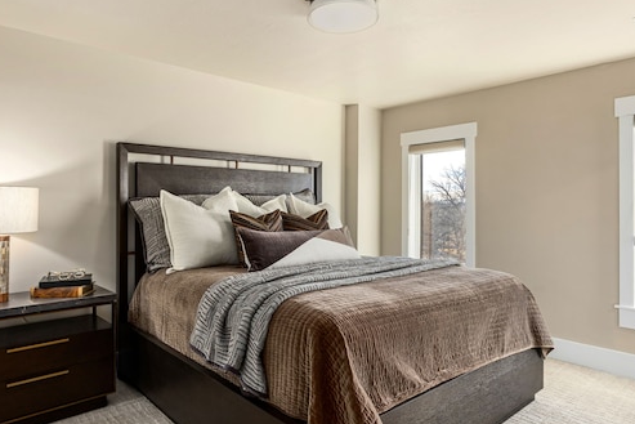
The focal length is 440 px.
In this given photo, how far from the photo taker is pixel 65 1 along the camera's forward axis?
238cm

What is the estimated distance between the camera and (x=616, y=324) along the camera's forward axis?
10.8ft

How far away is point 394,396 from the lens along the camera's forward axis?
5.69 feet

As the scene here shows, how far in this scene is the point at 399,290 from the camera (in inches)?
82.5

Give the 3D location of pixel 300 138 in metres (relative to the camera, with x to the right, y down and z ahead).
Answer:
(-0.17, -0.74, 4.41)

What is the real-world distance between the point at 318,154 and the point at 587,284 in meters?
2.67

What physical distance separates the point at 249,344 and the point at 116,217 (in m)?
1.88

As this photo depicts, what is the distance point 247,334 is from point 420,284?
37.2 inches

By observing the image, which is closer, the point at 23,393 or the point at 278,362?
the point at 278,362

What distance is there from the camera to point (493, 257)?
158 inches

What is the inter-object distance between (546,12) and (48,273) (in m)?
3.39

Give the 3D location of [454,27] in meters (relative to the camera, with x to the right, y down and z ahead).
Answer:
(0.84, -1.14, 2.72)

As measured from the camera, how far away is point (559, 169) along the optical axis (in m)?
3.60

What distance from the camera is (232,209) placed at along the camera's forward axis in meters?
3.24

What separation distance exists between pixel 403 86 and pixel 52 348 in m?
3.40

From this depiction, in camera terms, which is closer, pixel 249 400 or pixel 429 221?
pixel 249 400

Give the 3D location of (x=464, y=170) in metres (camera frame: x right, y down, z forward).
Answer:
(1.44, -0.40, 4.29)

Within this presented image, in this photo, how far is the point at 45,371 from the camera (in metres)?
2.40

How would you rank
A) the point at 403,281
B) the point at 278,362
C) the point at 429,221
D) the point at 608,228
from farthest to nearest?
the point at 429,221, the point at 608,228, the point at 403,281, the point at 278,362

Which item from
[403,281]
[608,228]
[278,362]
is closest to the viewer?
[278,362]

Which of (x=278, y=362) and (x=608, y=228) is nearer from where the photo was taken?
(x=278, y=362)

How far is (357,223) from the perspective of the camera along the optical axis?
467 cm

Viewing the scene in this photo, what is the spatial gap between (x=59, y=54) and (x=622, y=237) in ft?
13.8
